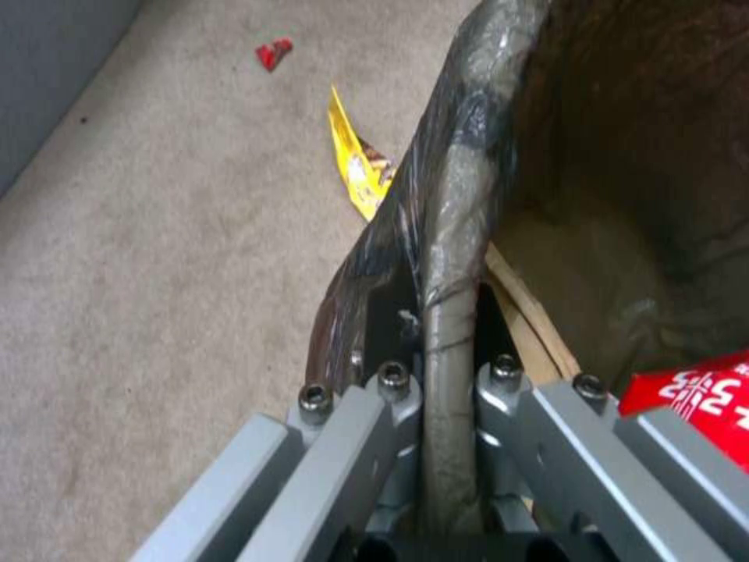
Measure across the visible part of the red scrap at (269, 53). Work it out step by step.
Real span ≈ 6.6 cm
Edges: (261, 62), (286, 37)
Span in pixels = √((286 - 261)² + (62 - 37)²) = 35 px
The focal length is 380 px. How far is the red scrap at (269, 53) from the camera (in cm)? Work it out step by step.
Depth = focal length × real span / span in pixels = 380 × 6.6 / 35 = 71.7 cm
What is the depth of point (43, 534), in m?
0.331
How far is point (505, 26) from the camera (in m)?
0.097
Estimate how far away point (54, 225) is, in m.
0.498
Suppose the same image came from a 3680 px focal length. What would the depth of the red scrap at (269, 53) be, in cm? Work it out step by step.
Depth = focal length × real span / span in pixels = 3680 × 6.6 / 35 = 693.9 cm
